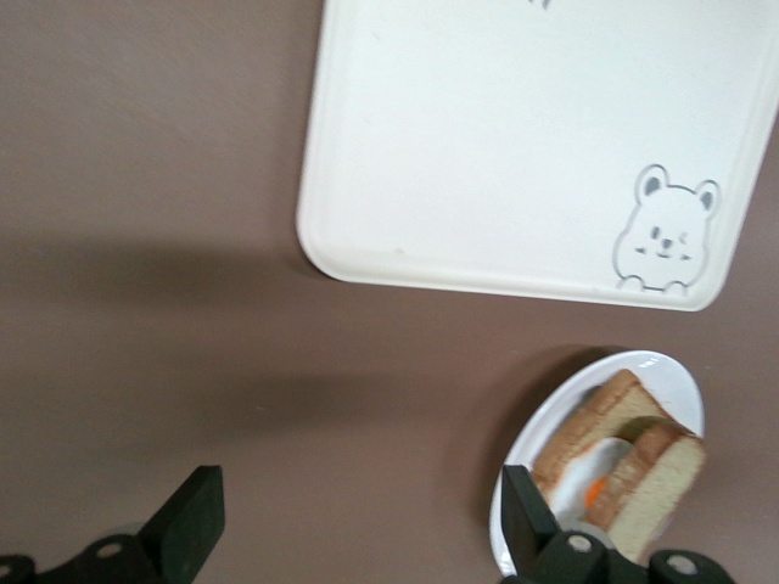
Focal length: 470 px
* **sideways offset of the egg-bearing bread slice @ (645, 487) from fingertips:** Right 19.4 cm
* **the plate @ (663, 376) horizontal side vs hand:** Right
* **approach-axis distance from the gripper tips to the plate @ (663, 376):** 21.5 cm
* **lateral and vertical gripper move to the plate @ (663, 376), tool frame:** Right 23.0 cm / down 2.1 cm
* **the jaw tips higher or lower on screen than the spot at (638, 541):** Higher
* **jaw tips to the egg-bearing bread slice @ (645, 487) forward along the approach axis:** 16.9 cm
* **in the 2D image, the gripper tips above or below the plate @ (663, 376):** Below
